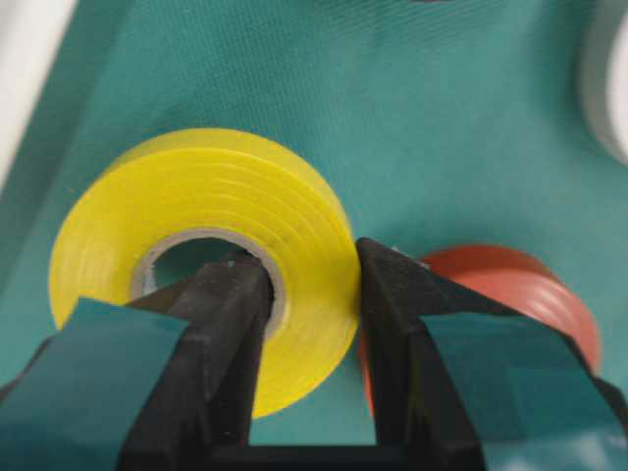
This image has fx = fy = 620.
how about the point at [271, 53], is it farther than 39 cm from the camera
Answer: No
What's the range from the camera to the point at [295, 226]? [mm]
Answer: 142 mm
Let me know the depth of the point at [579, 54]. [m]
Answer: 0.173 m
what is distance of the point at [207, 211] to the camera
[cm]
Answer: 14.0 cm
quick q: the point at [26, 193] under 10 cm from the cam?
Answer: No
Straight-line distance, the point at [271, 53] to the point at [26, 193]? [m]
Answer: 0.081 m
